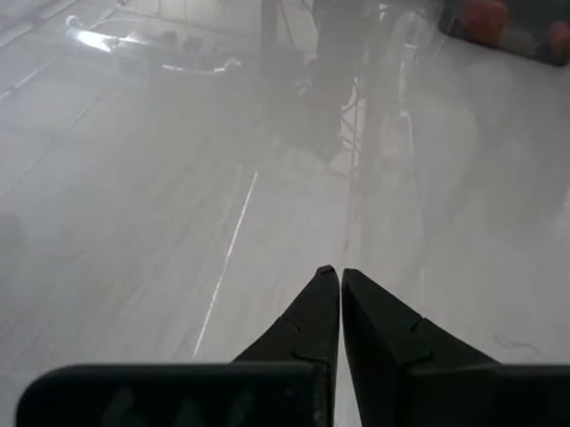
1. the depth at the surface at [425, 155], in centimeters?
25.0 centimeters
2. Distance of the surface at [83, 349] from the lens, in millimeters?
158 millimeters
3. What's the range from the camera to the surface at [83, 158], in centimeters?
22.0 centimeters
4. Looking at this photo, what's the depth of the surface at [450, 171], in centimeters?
24.3 centimeters
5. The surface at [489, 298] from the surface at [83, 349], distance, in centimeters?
18.8 centimeters
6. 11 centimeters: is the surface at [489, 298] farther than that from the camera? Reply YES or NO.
YES
